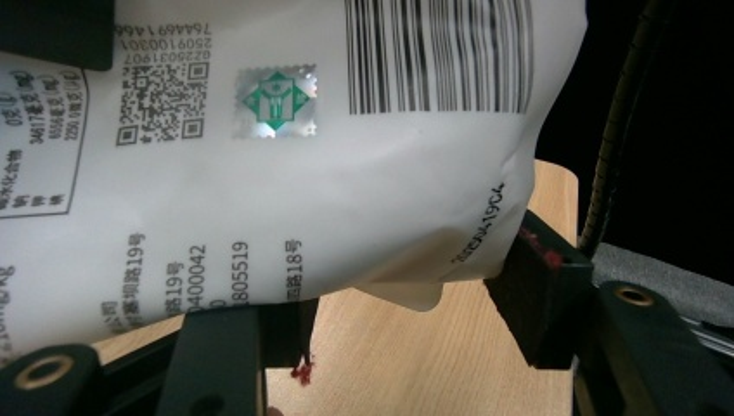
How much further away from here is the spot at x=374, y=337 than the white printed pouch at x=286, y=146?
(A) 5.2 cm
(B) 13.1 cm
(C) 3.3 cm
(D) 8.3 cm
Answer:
B
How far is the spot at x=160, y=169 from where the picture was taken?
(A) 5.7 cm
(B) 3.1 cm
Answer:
A
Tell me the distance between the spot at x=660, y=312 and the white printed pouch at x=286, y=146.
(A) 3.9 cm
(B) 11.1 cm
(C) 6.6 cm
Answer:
C
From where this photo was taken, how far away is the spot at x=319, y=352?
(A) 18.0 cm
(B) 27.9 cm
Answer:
A
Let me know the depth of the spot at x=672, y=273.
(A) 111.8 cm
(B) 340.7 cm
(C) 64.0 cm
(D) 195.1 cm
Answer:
A
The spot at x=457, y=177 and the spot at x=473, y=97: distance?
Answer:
1.3 cm
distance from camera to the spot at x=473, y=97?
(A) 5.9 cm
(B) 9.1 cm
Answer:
A
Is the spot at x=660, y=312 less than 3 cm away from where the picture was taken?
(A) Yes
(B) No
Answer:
B
